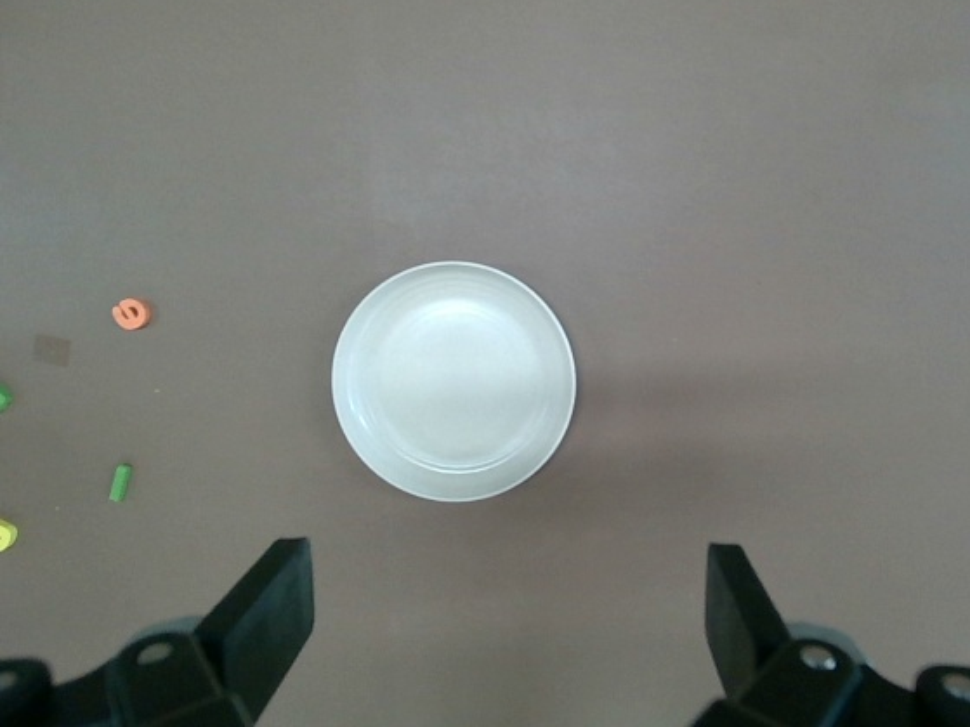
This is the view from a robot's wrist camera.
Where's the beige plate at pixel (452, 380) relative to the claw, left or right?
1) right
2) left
2
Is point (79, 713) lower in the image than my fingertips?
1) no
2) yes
2
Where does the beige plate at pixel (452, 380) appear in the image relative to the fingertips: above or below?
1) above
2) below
1
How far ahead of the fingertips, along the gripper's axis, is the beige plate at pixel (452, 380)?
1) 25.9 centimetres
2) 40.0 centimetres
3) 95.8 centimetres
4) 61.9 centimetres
2
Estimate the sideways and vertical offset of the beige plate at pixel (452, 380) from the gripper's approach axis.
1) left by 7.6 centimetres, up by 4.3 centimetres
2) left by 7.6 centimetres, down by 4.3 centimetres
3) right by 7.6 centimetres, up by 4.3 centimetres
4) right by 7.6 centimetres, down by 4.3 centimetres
2
